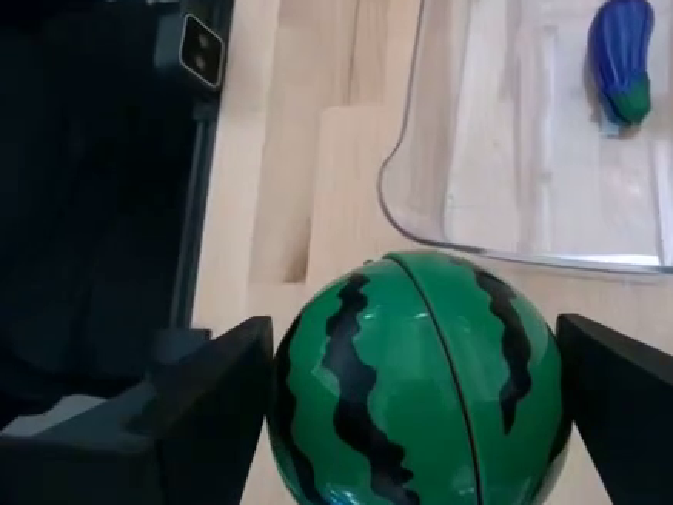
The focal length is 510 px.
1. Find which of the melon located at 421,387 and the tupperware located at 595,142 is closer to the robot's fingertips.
the melon
